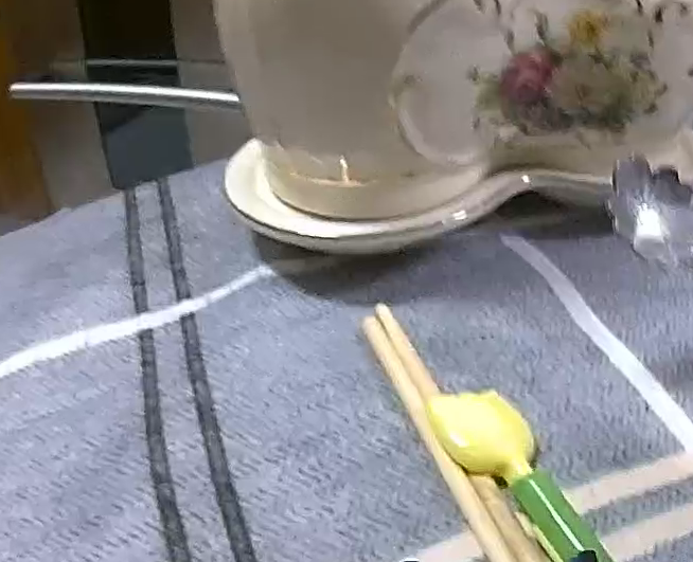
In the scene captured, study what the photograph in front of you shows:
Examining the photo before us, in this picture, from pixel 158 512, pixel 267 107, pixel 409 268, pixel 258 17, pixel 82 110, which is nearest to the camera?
pixel 158 512

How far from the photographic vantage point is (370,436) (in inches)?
6.22

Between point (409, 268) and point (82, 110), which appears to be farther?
point (82, 110)

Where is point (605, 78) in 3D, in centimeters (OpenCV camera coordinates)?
(7.5, -6.6, 18.5)

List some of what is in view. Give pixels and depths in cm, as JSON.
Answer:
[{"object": "oven", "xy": [120, 38], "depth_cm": 76.5}, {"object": "blue-grey striped cloth", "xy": [78, 459], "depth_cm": 15.9}, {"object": "cream flowered ceramic holder", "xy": [459, 38], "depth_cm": 16.2}, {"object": "flower-shaped metal spoon", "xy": [657, 212], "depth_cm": 14.0}, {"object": "green-handled tulip utensil", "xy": [482, 432], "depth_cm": 14.7}]

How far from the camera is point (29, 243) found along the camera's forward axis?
25.2 centimetres

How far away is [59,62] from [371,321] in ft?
2.84

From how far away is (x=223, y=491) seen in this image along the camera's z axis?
0.15 meters

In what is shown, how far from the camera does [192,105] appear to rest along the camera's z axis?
699 millimetres

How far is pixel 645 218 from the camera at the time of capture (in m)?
0.14

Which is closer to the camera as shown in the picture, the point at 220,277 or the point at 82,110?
the point at 220,277

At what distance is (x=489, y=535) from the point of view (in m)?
0.13

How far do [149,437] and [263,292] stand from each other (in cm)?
6.3

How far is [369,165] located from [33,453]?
4.87 inches

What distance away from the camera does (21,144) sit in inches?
40.59

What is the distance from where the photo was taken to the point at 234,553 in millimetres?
135

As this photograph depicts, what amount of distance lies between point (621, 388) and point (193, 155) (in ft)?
2.40

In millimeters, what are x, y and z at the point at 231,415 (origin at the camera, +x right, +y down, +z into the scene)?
(-31, 34, 167)
